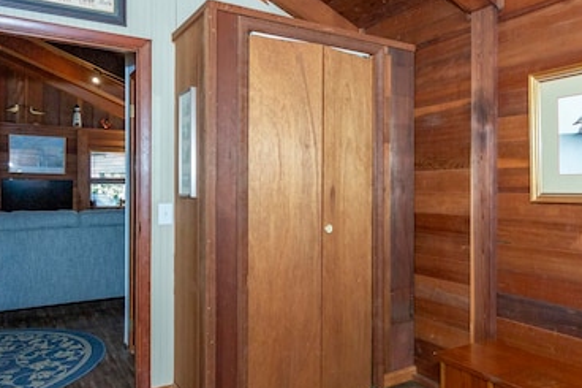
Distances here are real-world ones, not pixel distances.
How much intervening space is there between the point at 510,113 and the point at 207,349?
6.35ft

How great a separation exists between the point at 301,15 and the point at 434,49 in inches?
38.9

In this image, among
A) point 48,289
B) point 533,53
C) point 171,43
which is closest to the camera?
point 533,53

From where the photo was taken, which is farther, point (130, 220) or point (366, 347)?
point (130, 220)

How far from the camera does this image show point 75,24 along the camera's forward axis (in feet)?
9.57

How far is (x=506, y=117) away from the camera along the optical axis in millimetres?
2381

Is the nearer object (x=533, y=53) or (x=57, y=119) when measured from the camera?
(x=533, y=53)

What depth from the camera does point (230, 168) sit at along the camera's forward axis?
259 cm

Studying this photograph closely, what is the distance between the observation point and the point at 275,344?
271 centimetres

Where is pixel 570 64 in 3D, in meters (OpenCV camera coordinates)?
(1.27, -0.59, 2.05)

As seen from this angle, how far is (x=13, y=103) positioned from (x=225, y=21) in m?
7.40

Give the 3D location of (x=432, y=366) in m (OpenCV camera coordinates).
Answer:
(0.89, 1.07, 2.98)

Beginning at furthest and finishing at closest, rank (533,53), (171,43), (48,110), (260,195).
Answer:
1. (48,110)
2. (171,43)
3. (260,195)
4. (533,53)

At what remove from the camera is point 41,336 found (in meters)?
4.42

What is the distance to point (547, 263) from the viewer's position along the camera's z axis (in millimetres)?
2187

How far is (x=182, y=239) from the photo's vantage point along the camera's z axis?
117 inches

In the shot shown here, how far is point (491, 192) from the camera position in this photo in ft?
8.05

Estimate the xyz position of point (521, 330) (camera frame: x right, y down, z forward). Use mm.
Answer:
(1153, 680, 2334)

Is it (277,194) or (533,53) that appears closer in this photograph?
(533,53)

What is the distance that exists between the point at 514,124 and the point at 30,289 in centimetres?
481

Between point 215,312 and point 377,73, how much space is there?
65.0 inches

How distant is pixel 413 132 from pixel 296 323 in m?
1.39

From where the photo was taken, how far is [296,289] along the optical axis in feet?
9.00
